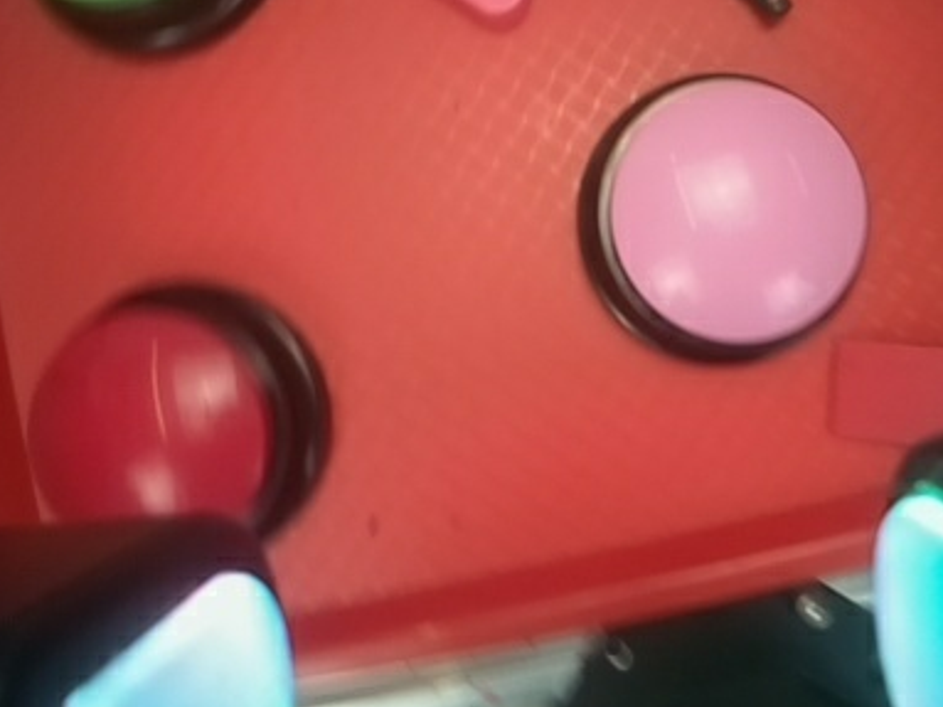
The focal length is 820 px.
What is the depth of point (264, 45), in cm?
26.0
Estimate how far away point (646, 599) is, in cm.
24.1
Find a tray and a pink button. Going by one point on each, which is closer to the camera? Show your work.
Tray: at (365, 161), depth ≈ 25.8 cm
Pink button: at (732, 198), depth ≈ 22.8 cm
Compare the depths: 22.8 < 25.8
Answer: pink button
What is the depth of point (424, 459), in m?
0.25
